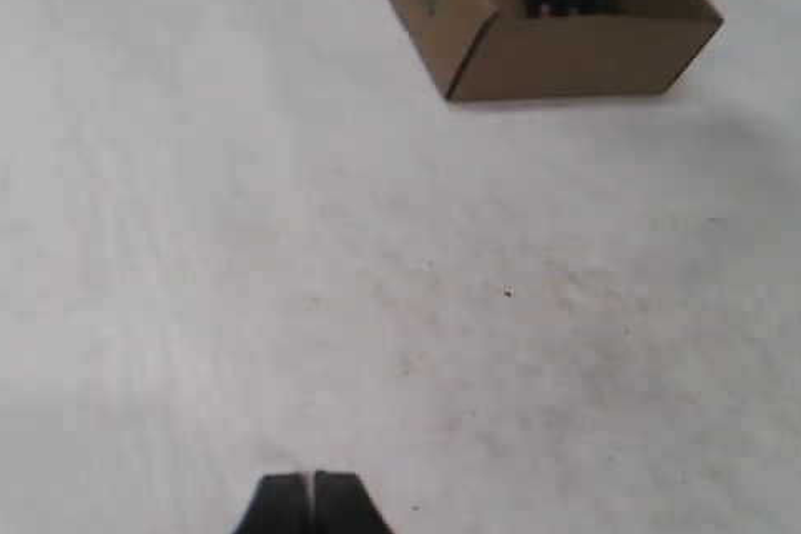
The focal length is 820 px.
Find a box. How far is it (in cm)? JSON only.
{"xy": [567, 55], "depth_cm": 39.6}
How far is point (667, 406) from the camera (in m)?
0.329
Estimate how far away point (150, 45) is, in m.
0.359
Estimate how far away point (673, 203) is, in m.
0.401
